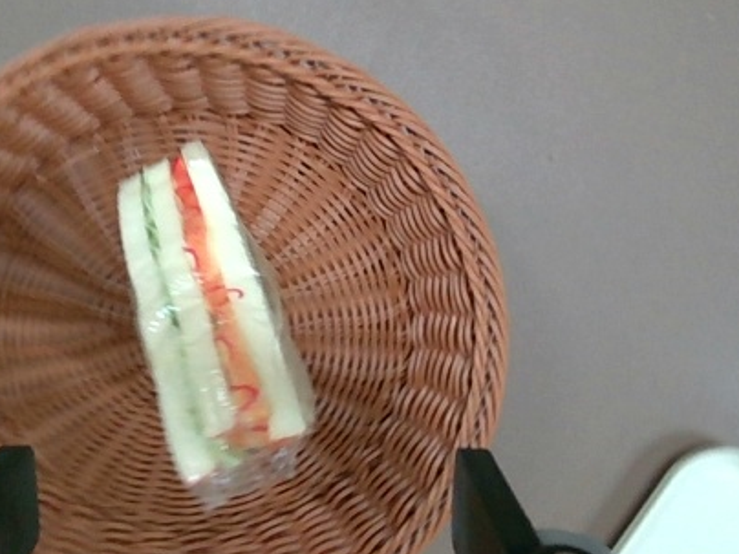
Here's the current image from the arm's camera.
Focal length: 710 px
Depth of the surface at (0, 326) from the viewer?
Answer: 13.4 inches
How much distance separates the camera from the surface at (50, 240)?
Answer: 13.3 inches
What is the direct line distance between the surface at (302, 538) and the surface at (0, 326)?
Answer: 7.3 inches
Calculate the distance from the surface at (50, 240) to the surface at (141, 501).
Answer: 5.6 inches
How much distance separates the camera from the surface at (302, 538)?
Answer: 14.3 inches
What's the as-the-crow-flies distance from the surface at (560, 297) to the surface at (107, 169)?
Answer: 9.7 inches
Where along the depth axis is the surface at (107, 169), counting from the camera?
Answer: 13.3 inches
